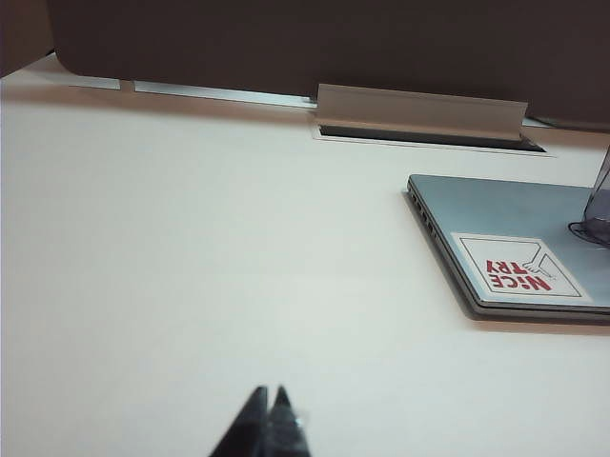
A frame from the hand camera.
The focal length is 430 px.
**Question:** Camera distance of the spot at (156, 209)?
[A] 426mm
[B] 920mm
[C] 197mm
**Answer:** A

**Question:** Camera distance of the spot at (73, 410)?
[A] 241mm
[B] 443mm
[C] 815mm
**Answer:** A

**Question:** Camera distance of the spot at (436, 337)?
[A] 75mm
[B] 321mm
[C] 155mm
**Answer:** B

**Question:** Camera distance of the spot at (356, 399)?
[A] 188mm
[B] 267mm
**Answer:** B

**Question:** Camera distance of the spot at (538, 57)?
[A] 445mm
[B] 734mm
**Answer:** B

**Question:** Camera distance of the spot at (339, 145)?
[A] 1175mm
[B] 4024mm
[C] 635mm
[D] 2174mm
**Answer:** C

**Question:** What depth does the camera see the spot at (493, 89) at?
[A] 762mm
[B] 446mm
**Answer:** A

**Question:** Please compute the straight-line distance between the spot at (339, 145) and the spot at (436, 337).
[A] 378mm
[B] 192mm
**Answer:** A

